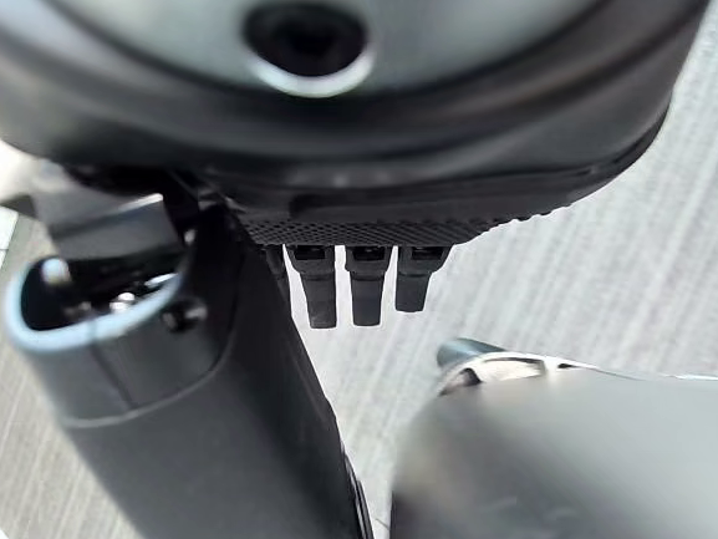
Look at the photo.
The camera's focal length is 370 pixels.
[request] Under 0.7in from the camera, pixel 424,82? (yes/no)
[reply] no
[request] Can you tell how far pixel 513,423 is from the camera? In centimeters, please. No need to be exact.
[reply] About 16cm from the camera.
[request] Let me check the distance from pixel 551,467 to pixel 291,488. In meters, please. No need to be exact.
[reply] Looks like 0.12m.
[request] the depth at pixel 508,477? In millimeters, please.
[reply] The depth is 132mm.
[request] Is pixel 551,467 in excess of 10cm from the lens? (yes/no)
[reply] yes
